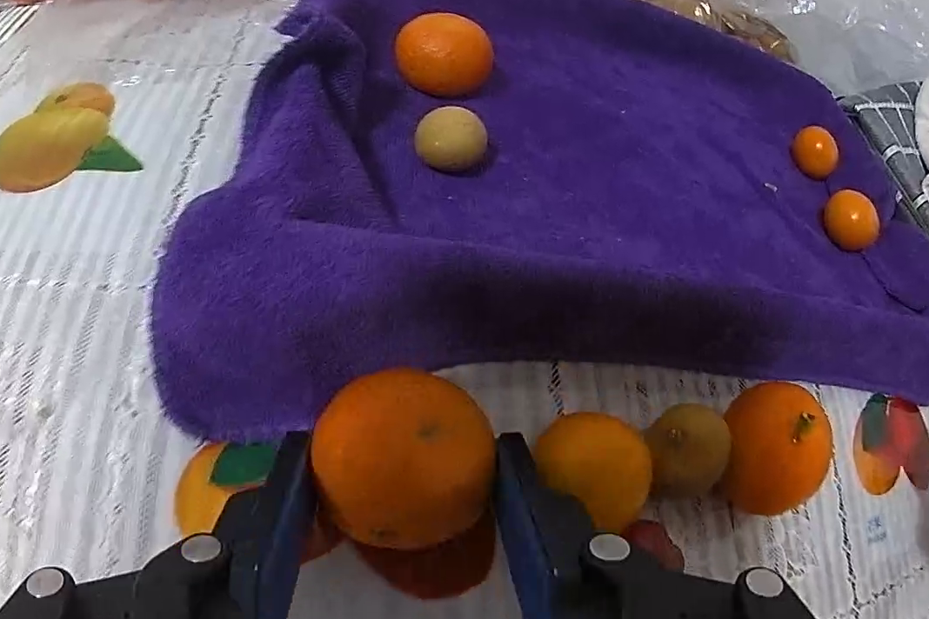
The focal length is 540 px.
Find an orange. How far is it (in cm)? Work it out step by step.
Pixel: (399, 447)
Opposite edges: (310, 459), (494, 459)
Size in the image = 494 - 310 = 184 px
Actual size ~ 3.7 cm
Depth = focal length * actual size / size in the image = 540 * 3.7 / 184 = 10.9 cm
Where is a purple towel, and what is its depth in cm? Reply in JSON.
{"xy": [640, 216], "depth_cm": 19.2}
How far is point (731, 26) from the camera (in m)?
0.284
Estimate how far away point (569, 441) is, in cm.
11.3
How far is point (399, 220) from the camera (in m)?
0.168
